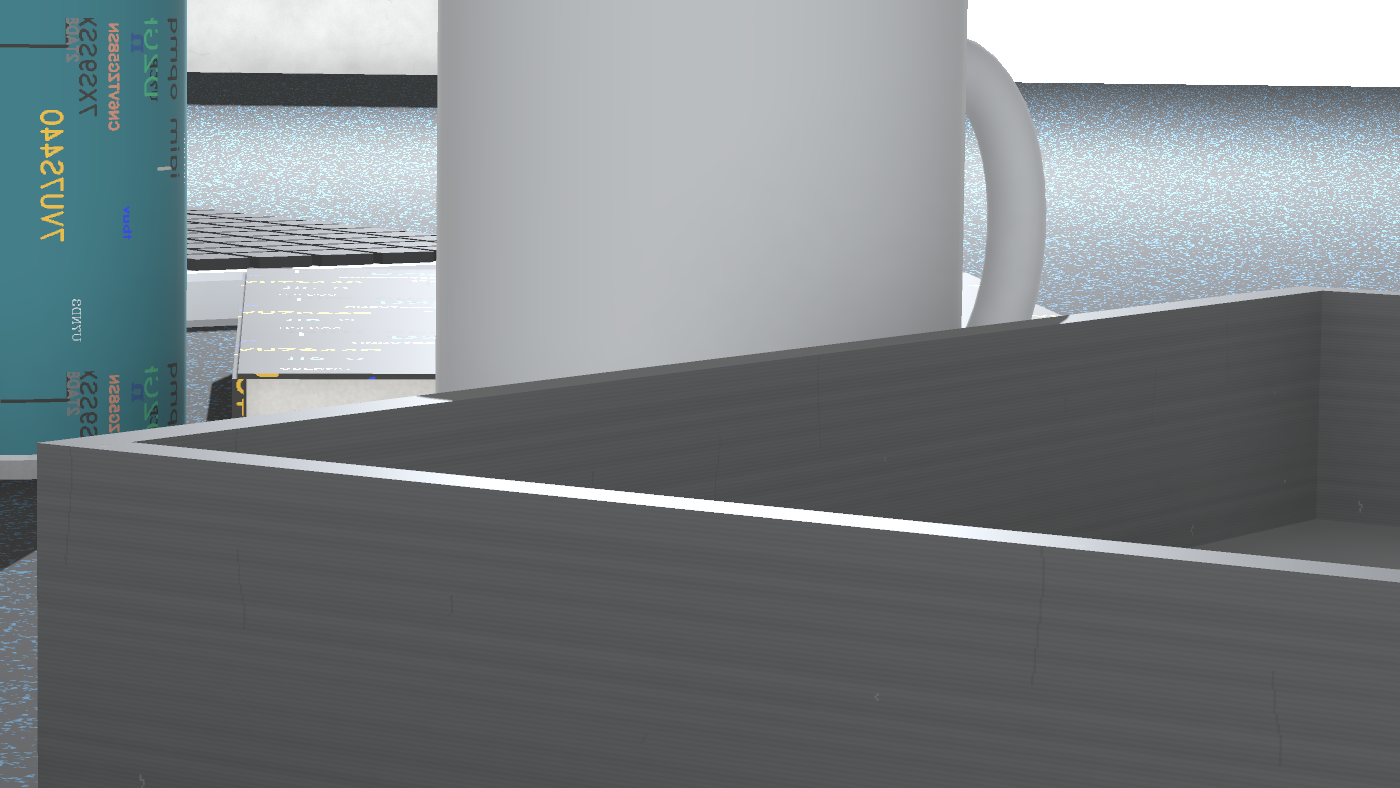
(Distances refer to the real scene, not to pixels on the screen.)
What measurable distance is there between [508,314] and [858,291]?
0.053m

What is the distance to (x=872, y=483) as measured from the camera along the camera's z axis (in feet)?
1.926

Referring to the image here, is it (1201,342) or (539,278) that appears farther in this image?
(1201,342)

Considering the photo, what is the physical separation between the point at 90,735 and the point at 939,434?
18.0cm

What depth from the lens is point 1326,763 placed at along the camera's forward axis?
371mm

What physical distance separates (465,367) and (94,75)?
151 millimetres

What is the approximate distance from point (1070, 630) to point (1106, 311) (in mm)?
272

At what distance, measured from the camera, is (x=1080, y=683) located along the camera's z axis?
38.4cm

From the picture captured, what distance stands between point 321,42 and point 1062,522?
2.943m

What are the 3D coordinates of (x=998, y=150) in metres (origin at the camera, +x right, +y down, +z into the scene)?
(0.050, -0.041, 0.694)

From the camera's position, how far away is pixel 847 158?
616 mm

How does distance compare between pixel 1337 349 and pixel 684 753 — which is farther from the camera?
pixel 1337 349

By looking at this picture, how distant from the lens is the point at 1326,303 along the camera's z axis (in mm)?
701

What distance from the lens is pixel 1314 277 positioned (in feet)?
4.296

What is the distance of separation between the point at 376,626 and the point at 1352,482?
305mm

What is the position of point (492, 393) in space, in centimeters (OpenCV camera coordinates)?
(-2.6, 0.0, 51.6)

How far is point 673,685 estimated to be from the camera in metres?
0.411

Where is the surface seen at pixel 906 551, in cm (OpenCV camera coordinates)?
(2.0, 1.5, 39.4)

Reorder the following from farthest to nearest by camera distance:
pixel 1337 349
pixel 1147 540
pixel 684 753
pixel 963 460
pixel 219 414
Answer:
pixel 219 414, pixel 1337 349, pixel 1147 540, pixel 963 460, pixel 684 753

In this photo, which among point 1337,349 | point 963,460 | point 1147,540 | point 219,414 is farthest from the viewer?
point 219,414

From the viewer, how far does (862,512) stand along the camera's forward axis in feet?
1.921

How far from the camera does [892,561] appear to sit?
1.296 feet

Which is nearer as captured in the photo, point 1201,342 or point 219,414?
point 1201,342
